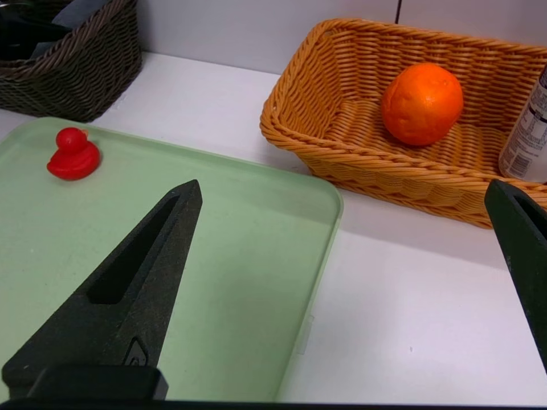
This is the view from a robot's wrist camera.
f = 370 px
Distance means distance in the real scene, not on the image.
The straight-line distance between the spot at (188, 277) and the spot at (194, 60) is three hundred thirty-one millimetres.
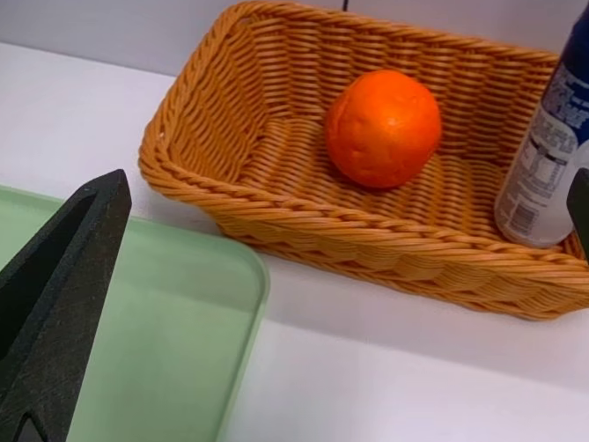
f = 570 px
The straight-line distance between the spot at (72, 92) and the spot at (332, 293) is two hundred seventy-seven millimetres.
